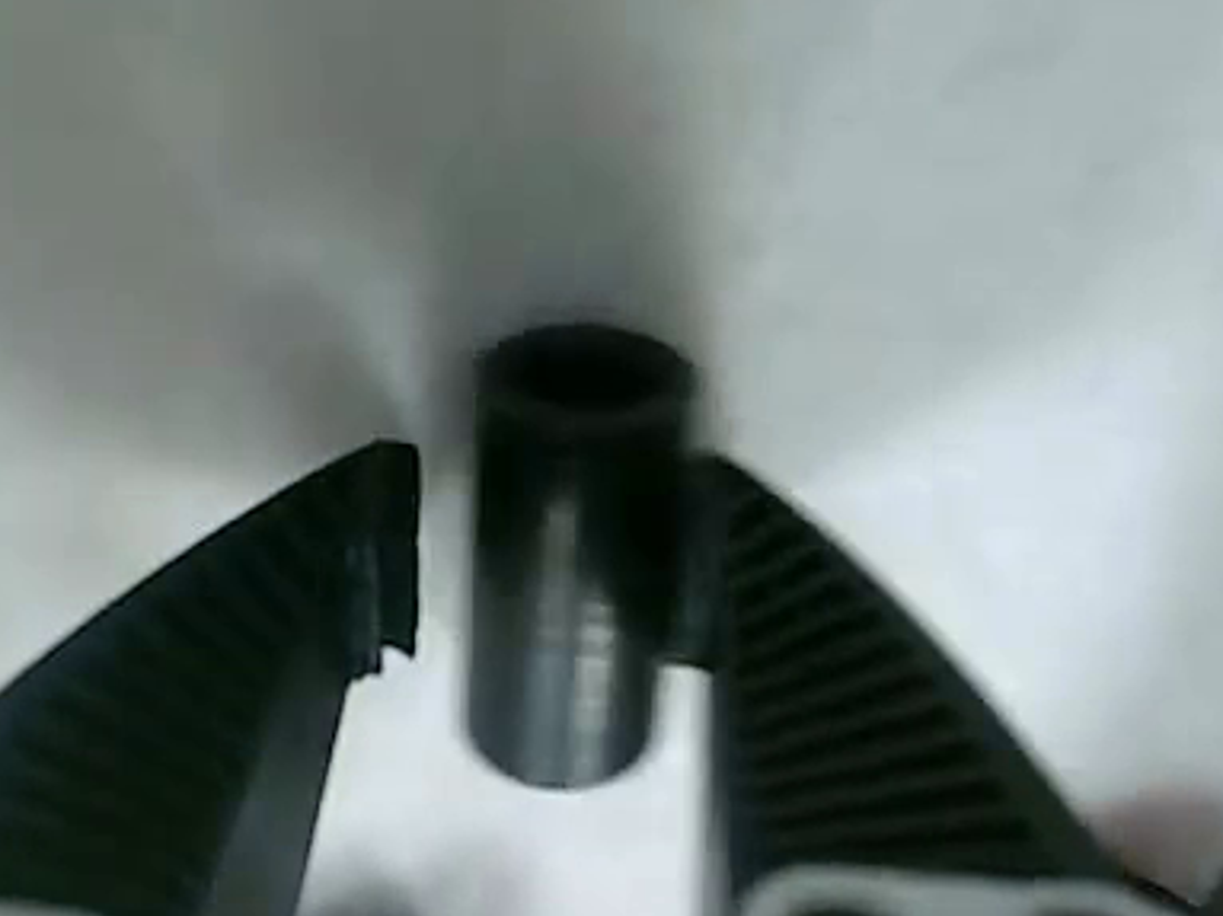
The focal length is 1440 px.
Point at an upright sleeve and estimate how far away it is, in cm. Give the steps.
Position in the image: (576, 582)
Opposite edges: (580, 790), (591, 324)
Size in pixels = √((591 − 580)² + (790 − 324)²) = 466 px
Real size ≈ 3.9 cm
Distance from the camera = focal length × real size ÷ size in pixels = 1440 × 3.9 ÷ 466 = 12.1 cm
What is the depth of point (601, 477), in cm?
11.1
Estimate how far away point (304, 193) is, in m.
0.111
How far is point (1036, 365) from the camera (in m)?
0.123
